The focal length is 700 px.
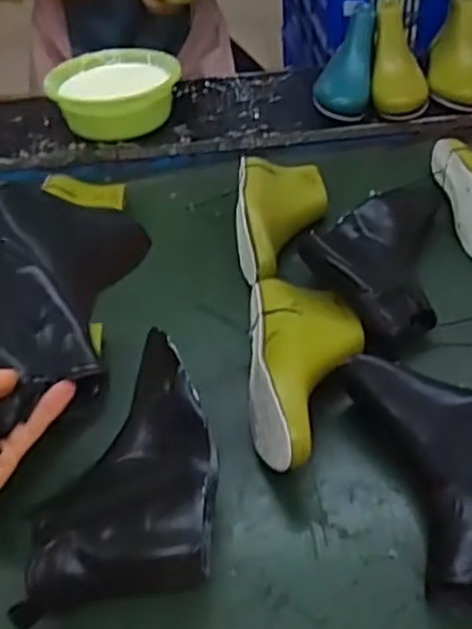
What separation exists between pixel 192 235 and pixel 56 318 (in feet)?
1.37

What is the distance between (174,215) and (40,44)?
2.046 feet

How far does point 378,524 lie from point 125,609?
0.692ft

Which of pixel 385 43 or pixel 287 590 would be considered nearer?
pixel 287 590

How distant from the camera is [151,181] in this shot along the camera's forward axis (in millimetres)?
978

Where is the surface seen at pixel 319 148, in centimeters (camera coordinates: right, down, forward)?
(12.1, -24.0, 102.0)

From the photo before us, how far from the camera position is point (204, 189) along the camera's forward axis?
0.96m

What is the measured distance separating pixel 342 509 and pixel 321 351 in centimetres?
14.4

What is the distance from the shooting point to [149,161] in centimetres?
100.4

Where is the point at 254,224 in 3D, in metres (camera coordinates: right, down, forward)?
(0.021, -0.099, 0.771)

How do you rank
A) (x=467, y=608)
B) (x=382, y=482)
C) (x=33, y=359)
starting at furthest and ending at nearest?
(x=382, y=482) > (x=467, y=608) > (x=33, y=359)

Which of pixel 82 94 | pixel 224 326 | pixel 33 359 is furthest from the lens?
pixel 82 94

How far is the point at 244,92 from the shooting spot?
3.674 ft

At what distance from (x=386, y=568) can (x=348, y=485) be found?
0.269 feet

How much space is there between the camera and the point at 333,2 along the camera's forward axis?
1.15 m

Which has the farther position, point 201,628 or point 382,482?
point 382,482

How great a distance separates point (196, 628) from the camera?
51.5 cm

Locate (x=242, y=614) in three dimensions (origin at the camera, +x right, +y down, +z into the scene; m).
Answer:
(0.005, 0.228, 0.533)

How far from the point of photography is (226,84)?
115.3 centimetres

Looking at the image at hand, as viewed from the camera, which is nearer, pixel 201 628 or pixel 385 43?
pixel 201 628

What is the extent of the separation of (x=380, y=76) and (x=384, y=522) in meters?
0.68

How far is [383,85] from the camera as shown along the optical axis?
3.305ft

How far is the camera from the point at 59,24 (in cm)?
124.1
